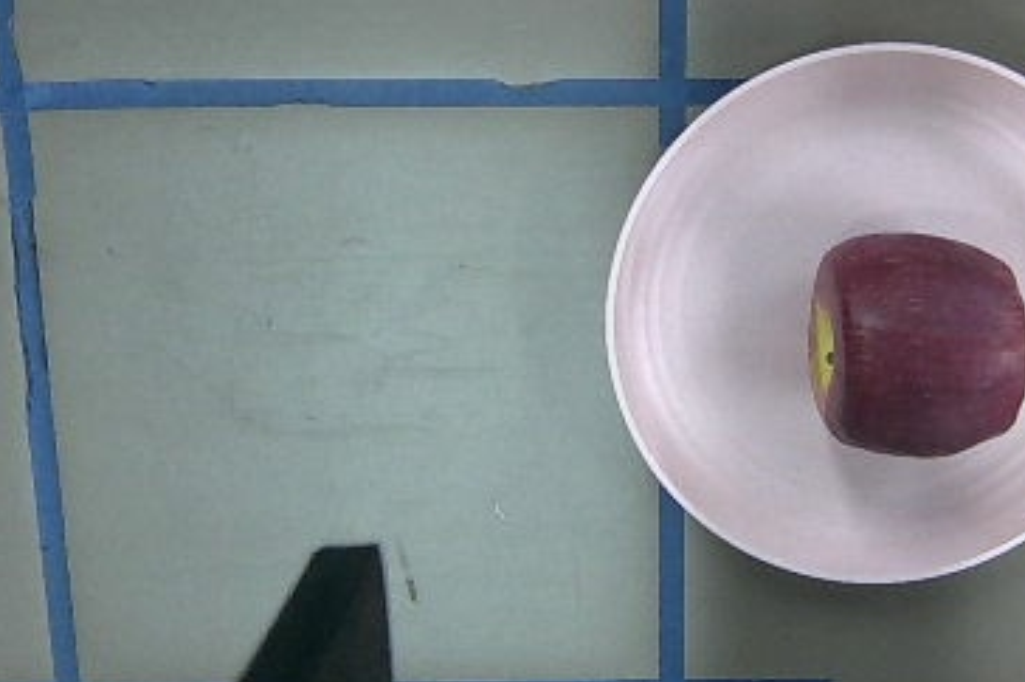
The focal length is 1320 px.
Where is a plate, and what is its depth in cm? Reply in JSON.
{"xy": [882, 136], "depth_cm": 47.8}
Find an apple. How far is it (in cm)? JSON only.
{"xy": [916, 333], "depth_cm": 41.4}
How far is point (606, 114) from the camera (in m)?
0.480
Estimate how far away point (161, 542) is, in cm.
51.0
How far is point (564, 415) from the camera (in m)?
0.502
